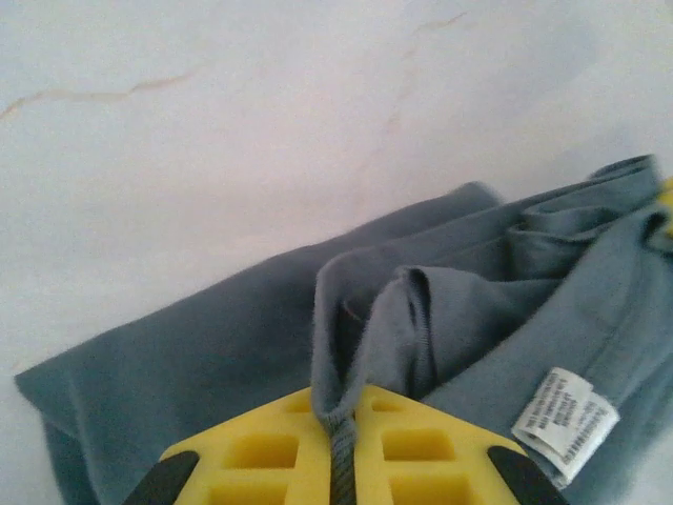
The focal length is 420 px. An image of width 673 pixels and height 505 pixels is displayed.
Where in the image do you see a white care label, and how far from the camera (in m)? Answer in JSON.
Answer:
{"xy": [566, 422], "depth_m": 0.108}

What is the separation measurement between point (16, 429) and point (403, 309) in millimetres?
137

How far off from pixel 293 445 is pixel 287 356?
0.109m

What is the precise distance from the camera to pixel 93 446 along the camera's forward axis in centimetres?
14.3

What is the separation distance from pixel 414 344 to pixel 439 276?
2.3 centimetres

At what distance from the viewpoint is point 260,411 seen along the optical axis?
7.7cm

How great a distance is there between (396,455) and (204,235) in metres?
0.138

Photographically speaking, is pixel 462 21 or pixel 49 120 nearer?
pixel 49 120

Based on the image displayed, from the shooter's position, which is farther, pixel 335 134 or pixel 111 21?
pixel 335 134

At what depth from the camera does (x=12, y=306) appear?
14.7 centimetres

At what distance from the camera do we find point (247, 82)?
0.212 meters

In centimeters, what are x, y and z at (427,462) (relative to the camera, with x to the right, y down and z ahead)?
(1.3, 3.1, 6.1)

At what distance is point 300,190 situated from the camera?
0.211 metres

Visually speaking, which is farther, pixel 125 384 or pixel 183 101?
pixel 183 101

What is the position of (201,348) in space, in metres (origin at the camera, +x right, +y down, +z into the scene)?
(-0.055, 0.039, 0.168)

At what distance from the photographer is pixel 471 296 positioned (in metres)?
0.138

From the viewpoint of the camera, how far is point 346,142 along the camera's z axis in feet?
0.759

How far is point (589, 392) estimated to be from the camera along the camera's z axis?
11.3 centimetres

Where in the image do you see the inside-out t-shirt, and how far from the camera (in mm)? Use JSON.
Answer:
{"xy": [210, 348], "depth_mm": 169}
